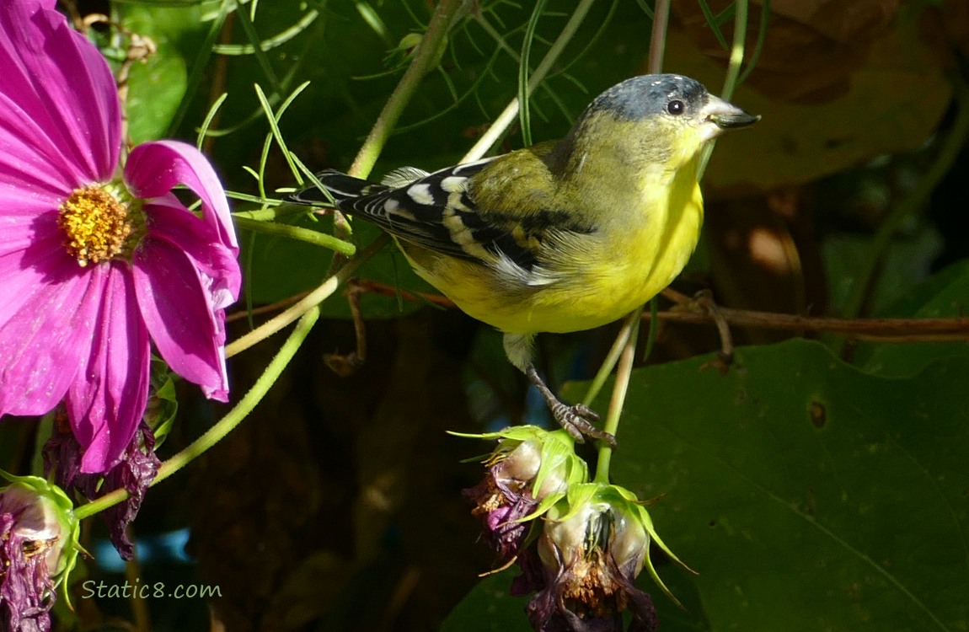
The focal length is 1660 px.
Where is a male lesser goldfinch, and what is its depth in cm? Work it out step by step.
Pixel: (557, 218)
Opposite edges: (414, 269), (759, 117)
Size in pixels = sqrt((759 - 414)^2 + (269 - 117)^2) = 377 px
Physical size: about 7.4 cm
Depth = focal length * physical size / size in pixels = 1660 * 7.4 / 377 = 32.6 cm
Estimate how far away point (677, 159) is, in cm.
32.8
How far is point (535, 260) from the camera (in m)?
0.327
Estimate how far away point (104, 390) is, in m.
0.263
